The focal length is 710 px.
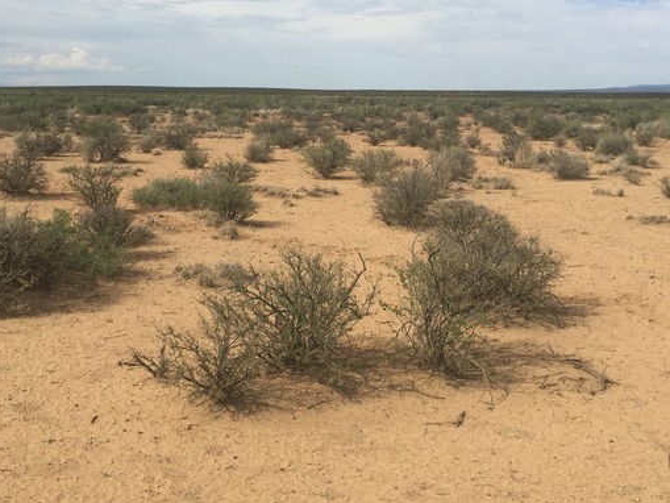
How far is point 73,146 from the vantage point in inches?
919

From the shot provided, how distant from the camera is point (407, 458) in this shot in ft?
16.2

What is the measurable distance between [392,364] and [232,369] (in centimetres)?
161

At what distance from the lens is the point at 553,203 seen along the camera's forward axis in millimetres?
15336

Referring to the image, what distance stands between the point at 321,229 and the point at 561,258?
4.20 m

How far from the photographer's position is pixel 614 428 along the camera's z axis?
540cm

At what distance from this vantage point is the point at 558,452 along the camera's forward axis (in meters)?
5.04

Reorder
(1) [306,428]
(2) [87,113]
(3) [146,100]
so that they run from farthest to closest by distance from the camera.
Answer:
(3) [146,100], (2) [87,113], (1) [306,428]

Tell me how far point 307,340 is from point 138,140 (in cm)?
1997

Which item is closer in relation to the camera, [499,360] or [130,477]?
[130,477]

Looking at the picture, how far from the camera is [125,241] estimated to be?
10.4 m

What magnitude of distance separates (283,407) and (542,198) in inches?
466

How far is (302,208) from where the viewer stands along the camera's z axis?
1420 centimetres

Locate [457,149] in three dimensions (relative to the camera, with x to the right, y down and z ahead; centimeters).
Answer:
(356, -298, 2078)

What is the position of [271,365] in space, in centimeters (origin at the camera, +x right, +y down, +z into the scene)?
(-55, 98, 619)

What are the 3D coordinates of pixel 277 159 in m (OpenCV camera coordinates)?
(-1.84, -2.91, 22.49)

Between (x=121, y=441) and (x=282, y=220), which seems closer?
(x=121, y=441)

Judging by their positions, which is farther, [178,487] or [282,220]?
[282,220]

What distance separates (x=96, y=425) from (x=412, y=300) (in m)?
2.92

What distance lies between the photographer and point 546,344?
7.07 m

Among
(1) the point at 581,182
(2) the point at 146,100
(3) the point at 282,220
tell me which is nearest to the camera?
(3) the point at 282,220

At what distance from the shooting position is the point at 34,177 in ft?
48.1

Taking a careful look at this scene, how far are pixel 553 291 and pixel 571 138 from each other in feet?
78.2
